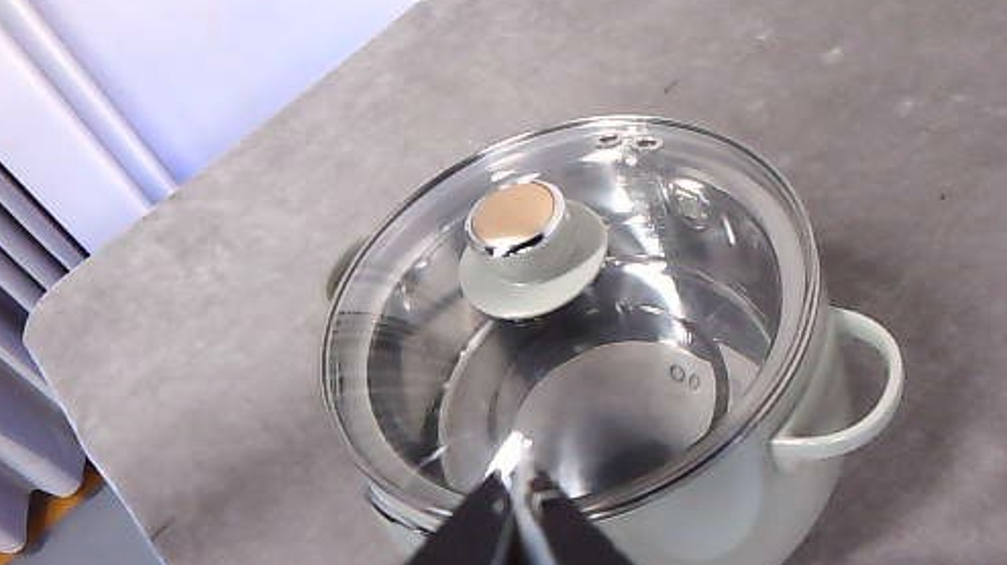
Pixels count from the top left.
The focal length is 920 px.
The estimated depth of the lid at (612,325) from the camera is 54.3 centimetres.
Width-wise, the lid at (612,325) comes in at 22.7 centimetres.
